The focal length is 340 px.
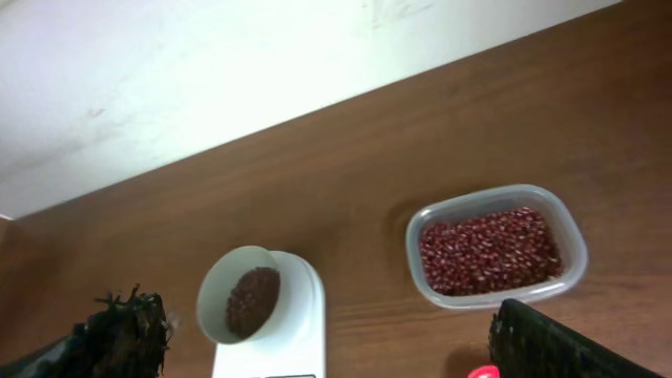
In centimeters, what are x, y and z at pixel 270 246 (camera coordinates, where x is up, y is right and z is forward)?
(-9.1, -9.9, 54.0)

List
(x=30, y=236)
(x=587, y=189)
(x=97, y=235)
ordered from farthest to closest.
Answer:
(x=30, y=236) → (x=97, y=235) → (x=587, y=189)

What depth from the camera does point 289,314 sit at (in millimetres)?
422

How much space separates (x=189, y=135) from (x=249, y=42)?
0.260m

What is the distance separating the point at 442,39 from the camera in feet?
1.866

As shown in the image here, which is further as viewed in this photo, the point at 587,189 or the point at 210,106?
the point at 210,106

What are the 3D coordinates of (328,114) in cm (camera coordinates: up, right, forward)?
(14.1, -0.9, 65.5)

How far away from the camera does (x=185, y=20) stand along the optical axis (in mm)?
520

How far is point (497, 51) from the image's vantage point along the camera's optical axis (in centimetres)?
57.7

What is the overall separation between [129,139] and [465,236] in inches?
26.70

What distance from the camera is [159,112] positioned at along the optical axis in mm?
657

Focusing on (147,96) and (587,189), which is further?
(147,96)

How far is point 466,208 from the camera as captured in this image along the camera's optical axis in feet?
1.261

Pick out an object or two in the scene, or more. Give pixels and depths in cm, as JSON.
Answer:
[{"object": "bowl", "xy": [215, 289], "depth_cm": 44.8}, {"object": "tub", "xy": [421, 227], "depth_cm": 38.9}]

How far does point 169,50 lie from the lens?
1.830ft

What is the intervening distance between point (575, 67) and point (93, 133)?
2.862 ft

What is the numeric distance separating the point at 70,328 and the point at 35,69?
45.7 centimetres

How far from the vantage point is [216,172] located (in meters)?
0.688
